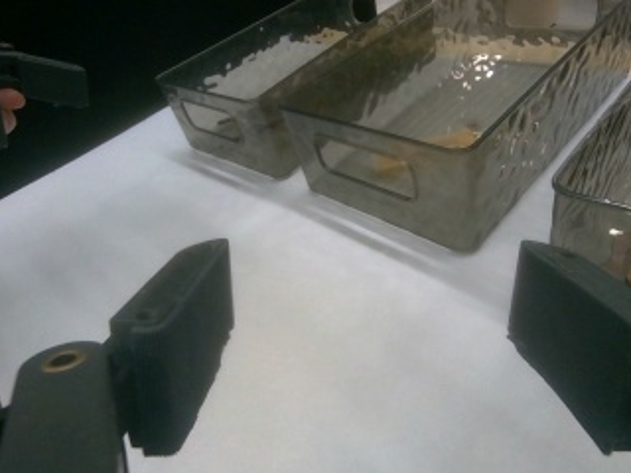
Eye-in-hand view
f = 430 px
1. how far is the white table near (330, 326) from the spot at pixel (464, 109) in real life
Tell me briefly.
Around 9.6 inches, point to point.
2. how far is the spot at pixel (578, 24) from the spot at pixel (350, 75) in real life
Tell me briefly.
Around 8.3 inches, point to point.
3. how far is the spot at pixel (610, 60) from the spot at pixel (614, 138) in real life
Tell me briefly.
Around 5.1 inches, point to point.
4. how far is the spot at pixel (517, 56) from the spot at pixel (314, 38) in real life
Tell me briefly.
Around 9.6 inches, point to point.
